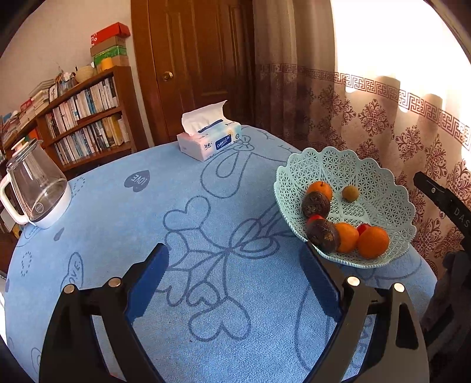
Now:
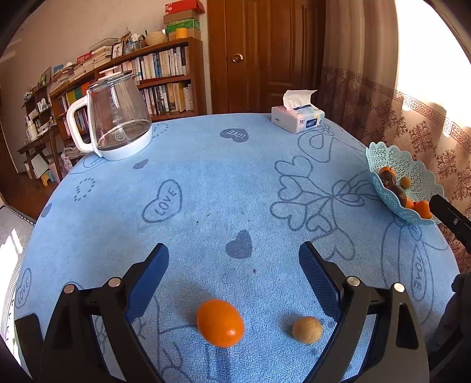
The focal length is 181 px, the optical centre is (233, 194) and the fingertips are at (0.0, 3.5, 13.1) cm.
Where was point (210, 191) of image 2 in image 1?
[101, 263]
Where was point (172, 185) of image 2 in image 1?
[77, 258]
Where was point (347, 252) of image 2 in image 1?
[239, 330]
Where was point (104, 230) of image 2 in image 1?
[41, 305]
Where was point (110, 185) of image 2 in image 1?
[40, 260]
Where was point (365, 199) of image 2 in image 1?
[282, 239]
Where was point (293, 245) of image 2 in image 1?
[170, 324]
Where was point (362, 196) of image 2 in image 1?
[278, 236]
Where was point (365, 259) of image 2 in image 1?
[267, 335]
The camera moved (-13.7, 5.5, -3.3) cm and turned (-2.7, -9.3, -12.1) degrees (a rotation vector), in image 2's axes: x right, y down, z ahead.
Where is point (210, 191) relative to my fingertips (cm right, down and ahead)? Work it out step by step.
Match in image 1: (101, 263)
Lens distortion: too large to triangulate
Estimated depth ≈ 26.3 cm
Right of the camera = (x - centre x) * depth / focal length = (210 - 233) * 26.3 / 181 = -3.3 cm
Down from the camera = (y - centre y) * depth / focal length = (191 - 194) * 26.3 / 181 = -0.4 cm
Offset = (right, down, depth) - fingertips = (-3.3, -0.4, 26.3) - (0.0, 3.5, 13.1) = (-3.3, -3.9, 13.2) cm
Between the fingers? no
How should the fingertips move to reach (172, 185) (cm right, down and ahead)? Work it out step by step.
Match in image 1: (77, 258)
Lens distortion: too large to triangulate
Estimated depth ≈ 27.2 cm
Right of the camera ≈ -9.5 cm
Down from the camera ≈ -1.4 cm
Offset = (right, down, depth) - fingertips = (-9.5, -1.4, 27.2) - (0.0, 3.5, 13.1) = (-9.5, -4.9, 14.1) cm
Between the fingers? no
